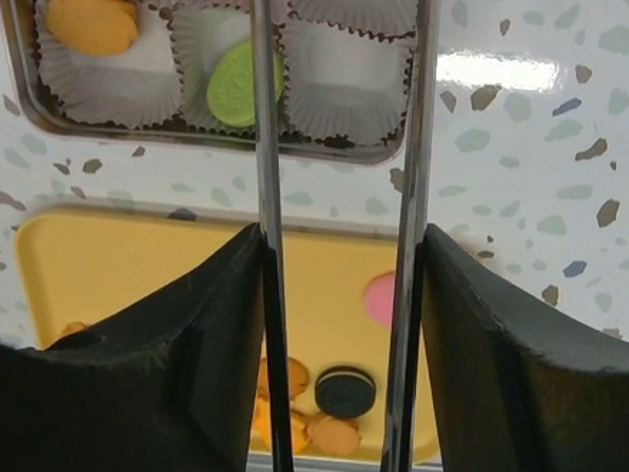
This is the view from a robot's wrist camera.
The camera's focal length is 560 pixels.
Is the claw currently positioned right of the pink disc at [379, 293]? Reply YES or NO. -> NO
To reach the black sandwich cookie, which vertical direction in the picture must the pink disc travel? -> Down
